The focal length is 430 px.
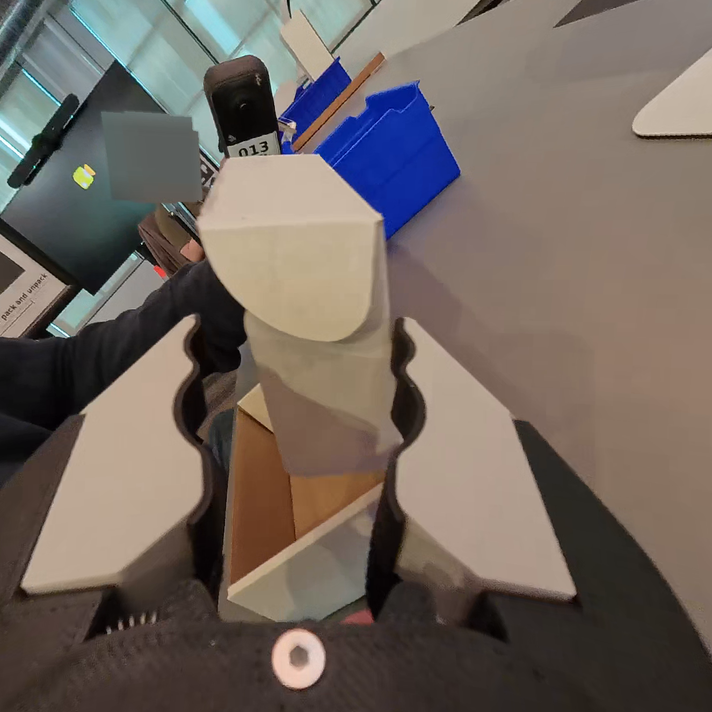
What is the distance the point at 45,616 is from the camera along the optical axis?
5.1 centimetres

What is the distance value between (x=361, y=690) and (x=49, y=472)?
0.203 ft

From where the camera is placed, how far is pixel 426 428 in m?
0.091

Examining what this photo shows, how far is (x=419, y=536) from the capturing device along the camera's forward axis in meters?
0.070

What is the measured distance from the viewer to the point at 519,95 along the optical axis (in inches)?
20.80

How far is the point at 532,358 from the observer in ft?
0.834

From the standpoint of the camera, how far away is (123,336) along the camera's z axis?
45.3 cm

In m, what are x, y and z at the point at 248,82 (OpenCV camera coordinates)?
(-0.076, -0.184, 0.286)

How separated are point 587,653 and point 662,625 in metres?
0.012

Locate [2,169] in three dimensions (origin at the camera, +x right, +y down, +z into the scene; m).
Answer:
(-3.492, -1.826, 3.807)

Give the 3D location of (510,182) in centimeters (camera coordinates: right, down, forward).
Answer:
(12.9, -15.1, 40.6)

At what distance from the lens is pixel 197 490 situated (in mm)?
71

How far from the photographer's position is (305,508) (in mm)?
287

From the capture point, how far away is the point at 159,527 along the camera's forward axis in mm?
64
